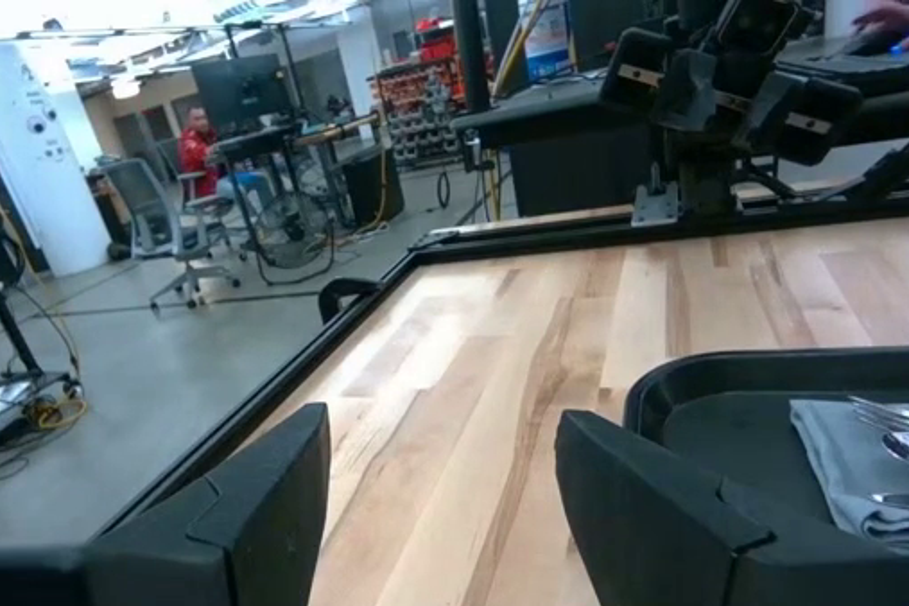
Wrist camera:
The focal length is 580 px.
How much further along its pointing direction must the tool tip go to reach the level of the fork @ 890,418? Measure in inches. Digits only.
7.1
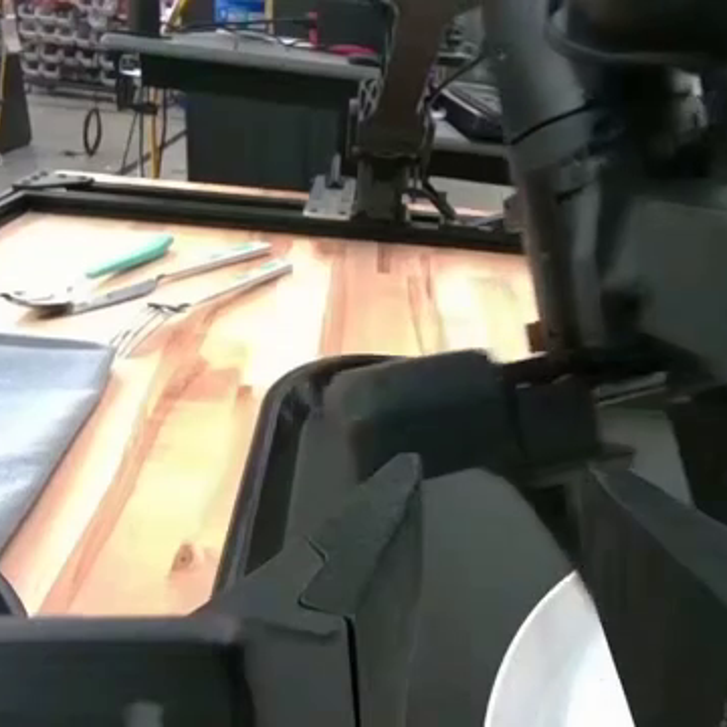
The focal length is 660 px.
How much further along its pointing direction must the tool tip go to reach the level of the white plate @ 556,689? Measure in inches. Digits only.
3.4
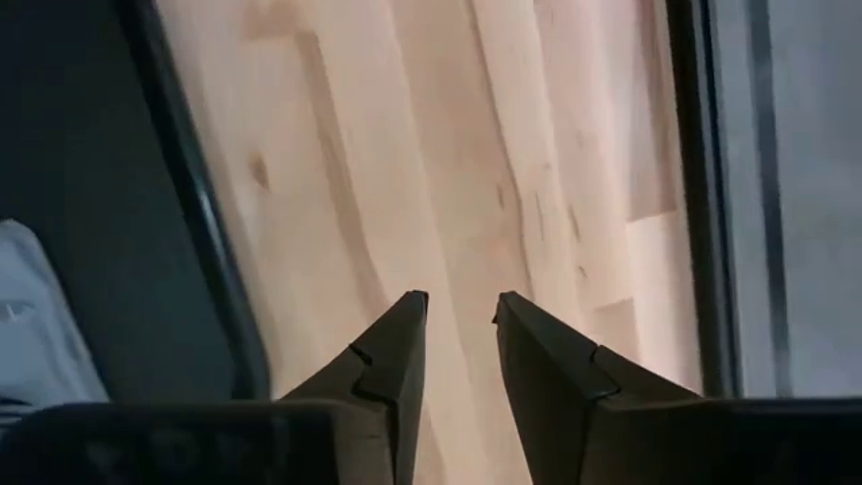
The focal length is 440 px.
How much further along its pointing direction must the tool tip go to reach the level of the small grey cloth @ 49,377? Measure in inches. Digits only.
3.2
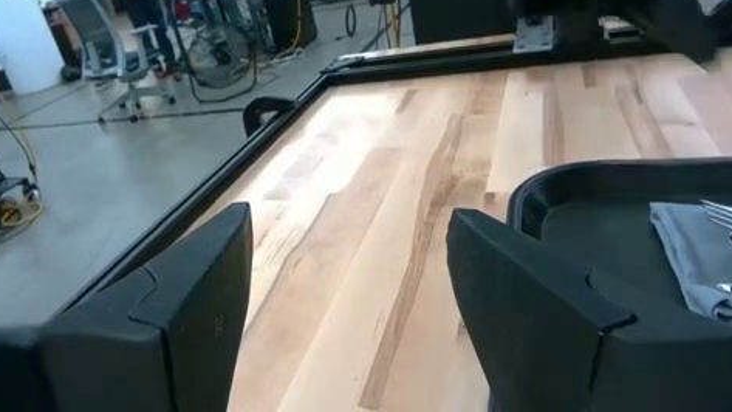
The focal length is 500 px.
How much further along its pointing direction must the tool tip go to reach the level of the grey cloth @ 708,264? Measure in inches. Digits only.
6.0
